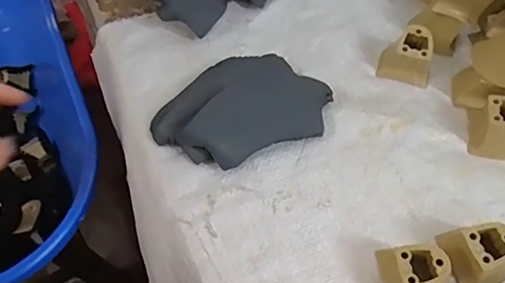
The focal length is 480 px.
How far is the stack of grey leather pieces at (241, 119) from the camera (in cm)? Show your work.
Edge pixels: (155, 142), (323, 82)
Physical span ≈ 13.9 cm
Apparent span = √((323 - 155)² + (142 - 82)²) = 178 px
Distance from the camera = focal length × physical span / apparent span = 480 × 13.9 / 178 = 37.5 cm
